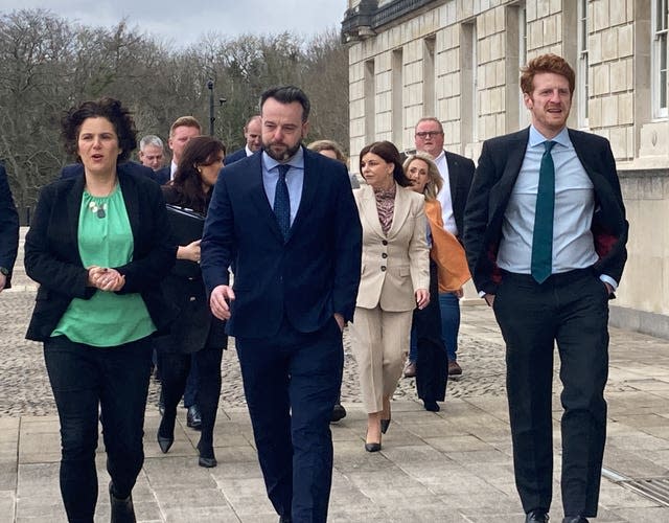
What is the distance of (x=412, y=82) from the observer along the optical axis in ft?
89.7

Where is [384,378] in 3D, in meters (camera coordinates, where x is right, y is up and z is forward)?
(0.29, -0.69, 8.46)

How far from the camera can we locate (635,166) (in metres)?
16.5

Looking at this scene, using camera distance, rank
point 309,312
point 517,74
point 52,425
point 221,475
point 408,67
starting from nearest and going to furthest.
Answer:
point 309,312 → point 221,475 → point 52,425 → point 517,74 → point 408,67

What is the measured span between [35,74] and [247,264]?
51.2m

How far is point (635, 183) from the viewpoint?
16.0 meters

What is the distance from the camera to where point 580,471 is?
5.86m

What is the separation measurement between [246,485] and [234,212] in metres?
1.90

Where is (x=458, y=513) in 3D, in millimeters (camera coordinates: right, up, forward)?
(559, -1134, 6445)

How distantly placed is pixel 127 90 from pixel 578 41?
41.7 meters

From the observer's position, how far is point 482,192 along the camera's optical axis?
6.12m

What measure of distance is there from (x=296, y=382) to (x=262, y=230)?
2.02 ft

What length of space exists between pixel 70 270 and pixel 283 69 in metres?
62.9

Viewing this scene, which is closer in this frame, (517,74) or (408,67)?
(517,74)

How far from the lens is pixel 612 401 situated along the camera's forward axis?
9.95 m

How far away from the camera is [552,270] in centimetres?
598

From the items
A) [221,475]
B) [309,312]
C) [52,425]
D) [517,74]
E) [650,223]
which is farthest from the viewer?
[517,74]

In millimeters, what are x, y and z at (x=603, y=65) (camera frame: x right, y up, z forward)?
(3338, 2431, 17719)

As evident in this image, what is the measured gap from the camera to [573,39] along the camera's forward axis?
19234mm

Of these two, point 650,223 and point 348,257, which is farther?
point 650,223

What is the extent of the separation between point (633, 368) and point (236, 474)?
5.51 m

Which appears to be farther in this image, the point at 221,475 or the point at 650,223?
the point at 650,223

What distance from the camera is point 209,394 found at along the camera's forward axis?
794 cm
